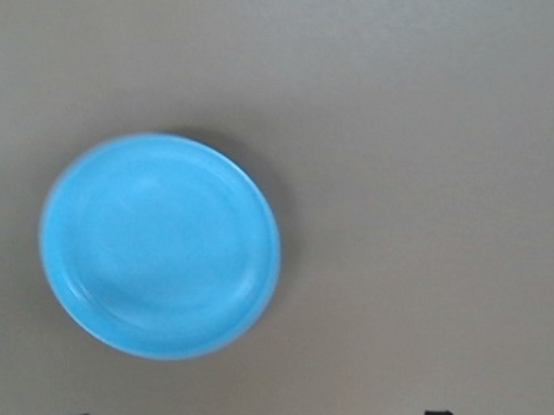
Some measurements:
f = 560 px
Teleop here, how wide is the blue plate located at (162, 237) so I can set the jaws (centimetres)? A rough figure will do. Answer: The blue plate located at (162, 237): about 20cm.
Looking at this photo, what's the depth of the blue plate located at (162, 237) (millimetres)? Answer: Approximately 488mm.
